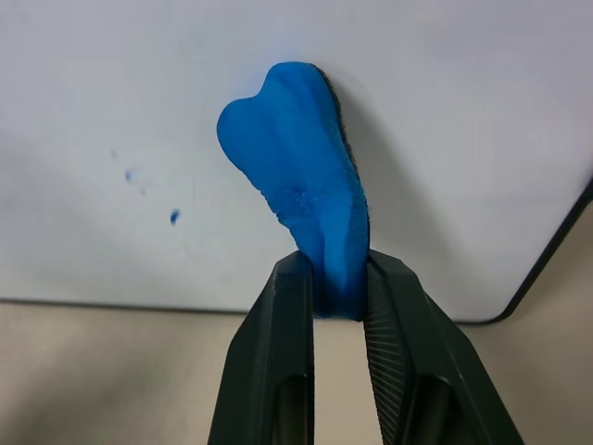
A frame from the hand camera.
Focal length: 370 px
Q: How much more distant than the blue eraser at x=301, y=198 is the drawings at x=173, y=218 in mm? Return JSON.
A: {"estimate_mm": 39}
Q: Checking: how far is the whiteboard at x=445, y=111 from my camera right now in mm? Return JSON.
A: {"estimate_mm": 98}
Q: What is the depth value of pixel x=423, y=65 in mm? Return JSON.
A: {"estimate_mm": 89}
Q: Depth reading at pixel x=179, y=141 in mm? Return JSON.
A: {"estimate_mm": 108}
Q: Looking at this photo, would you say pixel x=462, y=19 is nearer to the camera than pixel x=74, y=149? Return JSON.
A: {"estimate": true}
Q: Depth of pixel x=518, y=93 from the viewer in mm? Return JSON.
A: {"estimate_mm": 93}
